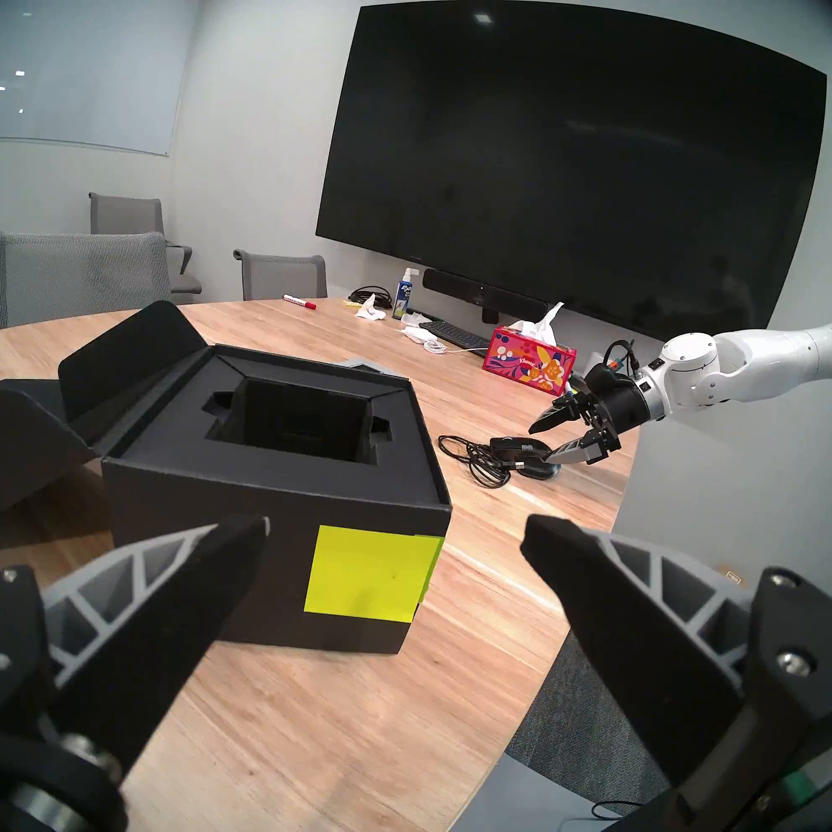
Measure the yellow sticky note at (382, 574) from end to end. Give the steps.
True span: about 7.9 cm
Endpoints: (311, 567), (428, 580)
Span in pixels = sqrt((428 - 311)^2 + (580 - 567)^2) = 118 px
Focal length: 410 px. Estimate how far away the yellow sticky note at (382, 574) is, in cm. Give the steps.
Depth = focal length * true span / span in pixels = 410 * 7.9 / 118 = 27.4 cm
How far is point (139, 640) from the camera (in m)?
0.06
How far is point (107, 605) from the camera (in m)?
0.07
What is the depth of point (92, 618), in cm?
5.9
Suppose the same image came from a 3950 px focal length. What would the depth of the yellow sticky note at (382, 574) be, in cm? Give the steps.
Depth = focal length * true span / span in pixels = 3950 * 7.9 / 118 = 264.4 cm
